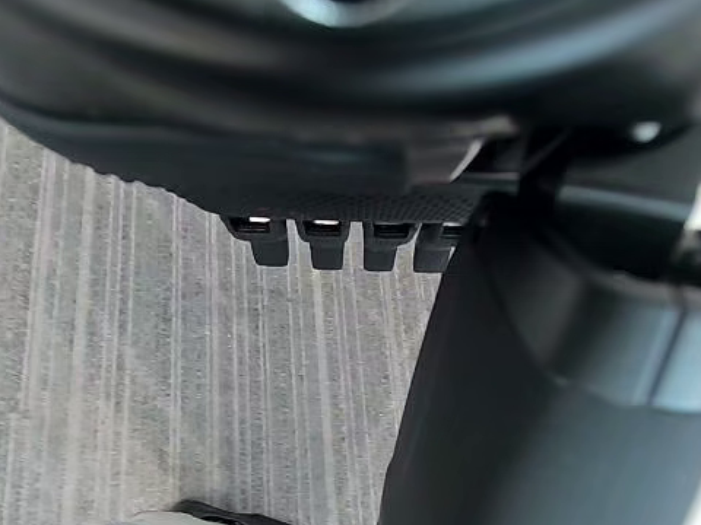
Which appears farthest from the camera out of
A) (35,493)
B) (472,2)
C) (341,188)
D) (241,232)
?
(35,493)

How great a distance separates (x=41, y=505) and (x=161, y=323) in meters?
0.245

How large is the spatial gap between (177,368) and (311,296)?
0.212 meters

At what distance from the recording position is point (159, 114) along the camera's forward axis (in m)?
0.054

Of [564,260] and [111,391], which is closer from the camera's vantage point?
[564,260]

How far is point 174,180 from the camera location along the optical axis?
6.7cm

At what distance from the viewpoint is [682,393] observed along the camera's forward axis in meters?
0.043

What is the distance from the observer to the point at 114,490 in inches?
19.54

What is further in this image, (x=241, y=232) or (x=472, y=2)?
(x=241, y=232)

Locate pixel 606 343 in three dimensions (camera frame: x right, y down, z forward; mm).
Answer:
(26, 8, 44)

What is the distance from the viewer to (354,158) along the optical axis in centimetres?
5.6

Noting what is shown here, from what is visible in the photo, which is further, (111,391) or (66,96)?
(111,391)

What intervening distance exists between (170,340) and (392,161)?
0.587m

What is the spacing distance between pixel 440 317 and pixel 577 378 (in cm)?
2.2

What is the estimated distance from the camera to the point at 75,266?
0.579 metres

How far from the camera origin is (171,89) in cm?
5.1

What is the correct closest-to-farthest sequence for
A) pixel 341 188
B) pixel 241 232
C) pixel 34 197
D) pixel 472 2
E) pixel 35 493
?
pixel 472 2 < pixel 341 188 < pixel 241 232 < pixel 35 493 < pixel 34 197

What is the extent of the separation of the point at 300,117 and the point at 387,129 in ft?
0.033

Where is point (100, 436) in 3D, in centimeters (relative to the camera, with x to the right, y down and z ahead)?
(-30.5, 21.2, 51.3)

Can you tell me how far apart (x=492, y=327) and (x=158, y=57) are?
48 mm

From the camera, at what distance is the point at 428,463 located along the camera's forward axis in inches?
2.32

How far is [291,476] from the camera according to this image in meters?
0.552

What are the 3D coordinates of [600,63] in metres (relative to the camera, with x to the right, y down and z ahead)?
(0.025, -0.020, 0.046)
